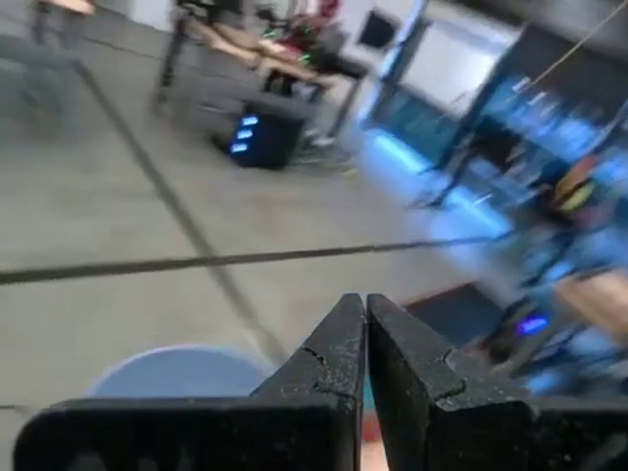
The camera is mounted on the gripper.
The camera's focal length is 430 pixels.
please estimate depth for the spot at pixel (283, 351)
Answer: 1.9 meters.
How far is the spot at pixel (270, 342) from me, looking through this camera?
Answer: 1.9 meters.
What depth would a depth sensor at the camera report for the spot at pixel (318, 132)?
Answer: 4.2 meters.
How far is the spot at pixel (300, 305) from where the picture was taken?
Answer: 2.2 meters.
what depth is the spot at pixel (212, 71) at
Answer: 3.3 meters.
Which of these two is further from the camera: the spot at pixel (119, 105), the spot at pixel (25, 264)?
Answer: The spot at pixel (119, 105).
